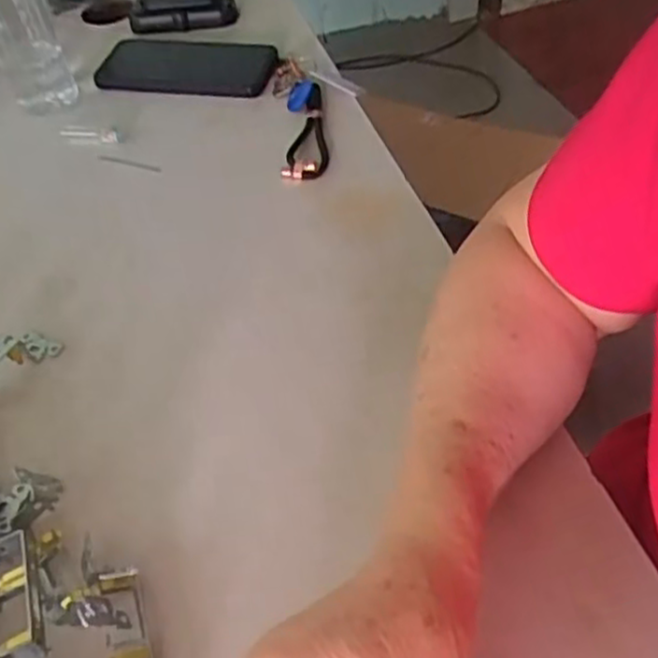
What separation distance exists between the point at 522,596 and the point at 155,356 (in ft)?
0.869

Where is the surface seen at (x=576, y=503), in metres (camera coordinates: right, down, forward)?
(0.132, 0.093, 0.369)

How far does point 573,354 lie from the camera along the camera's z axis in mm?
377

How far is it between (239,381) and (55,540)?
138 millimetres

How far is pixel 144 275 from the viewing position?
20.28 inches

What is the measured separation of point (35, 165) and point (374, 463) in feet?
1.393

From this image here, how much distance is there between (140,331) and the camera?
476 millimetres

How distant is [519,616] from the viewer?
333 mm

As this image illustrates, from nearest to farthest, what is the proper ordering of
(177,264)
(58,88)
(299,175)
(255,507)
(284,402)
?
(255,507), (284,402), (177,264), (299,175), (58,88)

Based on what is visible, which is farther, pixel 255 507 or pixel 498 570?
pixel 255 507

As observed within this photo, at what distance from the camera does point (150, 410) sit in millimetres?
434

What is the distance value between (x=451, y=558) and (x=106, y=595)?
185 millimetres

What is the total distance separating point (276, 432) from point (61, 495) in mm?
127

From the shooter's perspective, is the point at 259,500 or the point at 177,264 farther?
the point at 177,264

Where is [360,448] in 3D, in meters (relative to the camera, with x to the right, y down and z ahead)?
(0.018, 0.070, 0.413)

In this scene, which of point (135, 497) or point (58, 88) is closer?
point (135, 497)

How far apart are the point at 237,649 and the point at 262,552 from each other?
5.1cm

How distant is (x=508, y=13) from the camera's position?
8.340ft

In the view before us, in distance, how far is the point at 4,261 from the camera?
542mm

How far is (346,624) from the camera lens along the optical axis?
0.252 metres

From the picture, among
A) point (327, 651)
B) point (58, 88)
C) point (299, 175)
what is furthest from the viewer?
point (58, 88)

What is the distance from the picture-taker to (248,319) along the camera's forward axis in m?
0.479

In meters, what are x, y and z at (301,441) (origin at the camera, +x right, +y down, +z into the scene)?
(-0.016, 0.067, 0.420)
